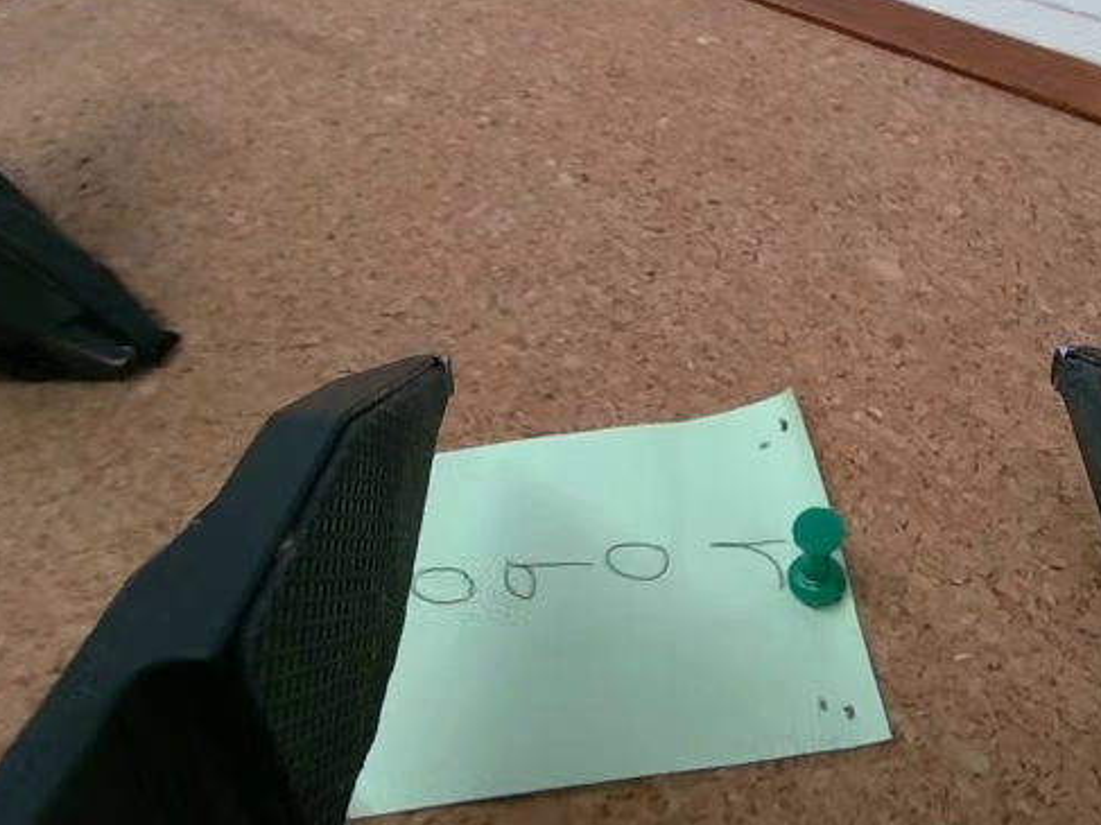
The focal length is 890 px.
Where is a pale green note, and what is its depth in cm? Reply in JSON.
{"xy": [597, 634], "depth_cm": 11.6}
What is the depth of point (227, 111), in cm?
20.7
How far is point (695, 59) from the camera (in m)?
0.208
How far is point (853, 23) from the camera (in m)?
0.212
